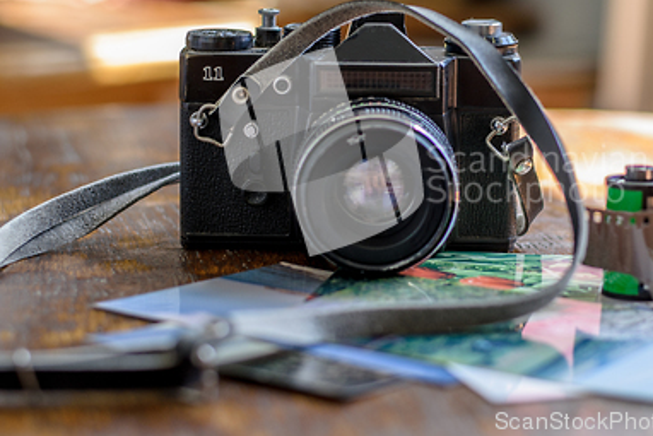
Which one's further back, the surface at 265,64 or the surface at 77,327?
A) the surface at 265,64
B) the surface at 77,327
Answer:
A
Guess how far the vintage slr camera is from the lens.
A) 109.3 cm
B) 500.1 cm
C) 233.8 cm
D) 51.1 cm
Answer:
D
The film canister — depth?
A) 85.6 cm
B) 50.7 cm
Answer:
B
